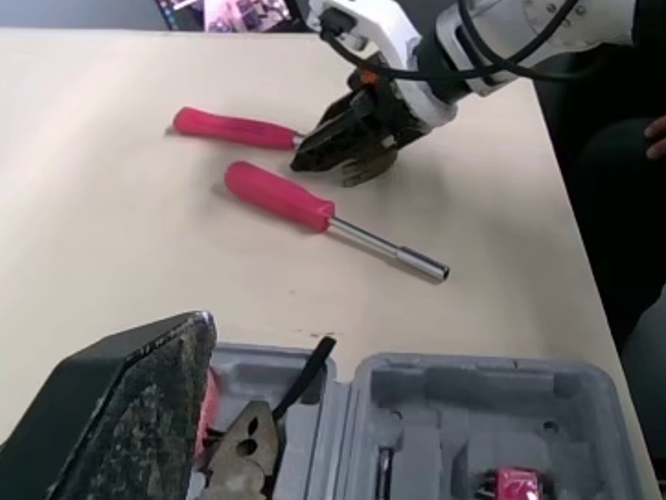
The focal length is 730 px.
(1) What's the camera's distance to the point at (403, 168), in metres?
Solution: 0.503 m
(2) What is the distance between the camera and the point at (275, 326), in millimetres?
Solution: 378 mm
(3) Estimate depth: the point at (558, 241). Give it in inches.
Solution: 16.9 in
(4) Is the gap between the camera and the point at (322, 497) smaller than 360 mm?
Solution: yes
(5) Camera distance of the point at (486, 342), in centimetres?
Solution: 36.2 cm
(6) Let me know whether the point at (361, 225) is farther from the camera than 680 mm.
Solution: no
